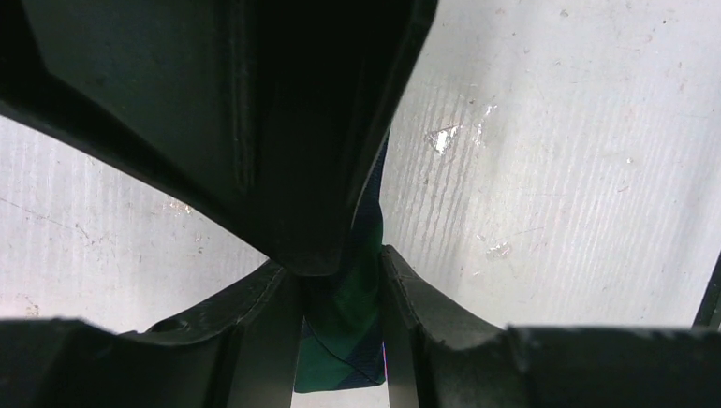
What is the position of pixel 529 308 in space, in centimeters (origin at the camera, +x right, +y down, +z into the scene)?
(8.1, 5.0, 19.5)

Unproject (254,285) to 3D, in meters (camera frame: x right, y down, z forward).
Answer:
(-0.026, 0.020, 0.098)

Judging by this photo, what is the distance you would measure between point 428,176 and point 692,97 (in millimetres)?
122

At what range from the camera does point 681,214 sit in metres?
0.189

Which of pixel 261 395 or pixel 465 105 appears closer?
pixel 261 395

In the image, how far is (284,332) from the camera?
10.6cm

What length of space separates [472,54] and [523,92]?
0.091ft

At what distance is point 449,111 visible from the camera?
0.570 ft

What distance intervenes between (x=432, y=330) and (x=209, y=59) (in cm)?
5.7

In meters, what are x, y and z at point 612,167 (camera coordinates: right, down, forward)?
(0.114, -0.016, 0.183)

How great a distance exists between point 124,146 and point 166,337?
32 millimetres

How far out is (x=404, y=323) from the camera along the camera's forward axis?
79mm

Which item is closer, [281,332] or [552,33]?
[281,332]

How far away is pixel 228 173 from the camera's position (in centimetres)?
7.7

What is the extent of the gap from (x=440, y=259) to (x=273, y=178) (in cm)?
12.5

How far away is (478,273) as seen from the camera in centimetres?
19.0

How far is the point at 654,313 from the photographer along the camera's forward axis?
0.200m

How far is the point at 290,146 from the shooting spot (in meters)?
0.073

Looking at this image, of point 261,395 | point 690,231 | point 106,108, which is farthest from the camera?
point 690,231

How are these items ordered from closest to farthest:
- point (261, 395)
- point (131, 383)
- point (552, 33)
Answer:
point (131, 383), point (261, 395), point (552, 33)

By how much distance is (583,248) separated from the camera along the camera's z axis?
0.624 ft

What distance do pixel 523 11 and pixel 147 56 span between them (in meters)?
0.158

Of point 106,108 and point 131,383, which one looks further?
point 106,108
